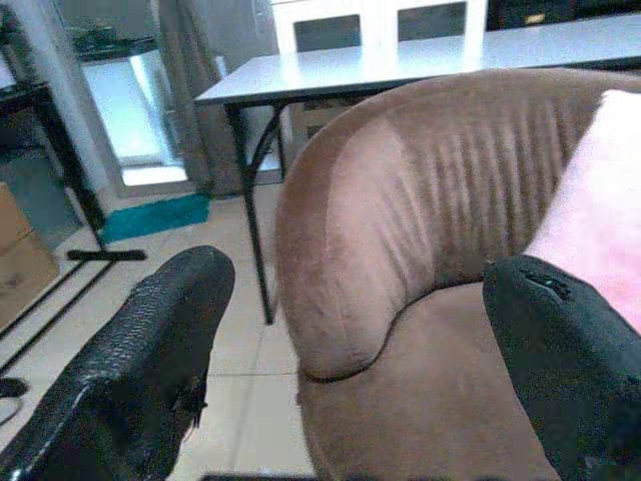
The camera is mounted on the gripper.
**distance camera the surface at (346, 355)
Measure in mm.**
580 millimeters

**Tell me how far it is between the surface at (602, 184) and the surface at (593, 258). Measure in mm.**
95 millimeters

**Measure the straight-line distance from the surface at (499, 95) to the surface at (549, 173). Measure in mm.**
164 millimeters

**How much distance separates the camera from the surface at (602, 184) in mm?**
505 millimeters

**Which object has the greater depth, the surface at (561, 189) or the surface at (499, 95)?**
the surface at (499, 95)

**Tell me the distance from the viewpoint to the surface at (549, 173). Measure in mm.**
715 millimeters

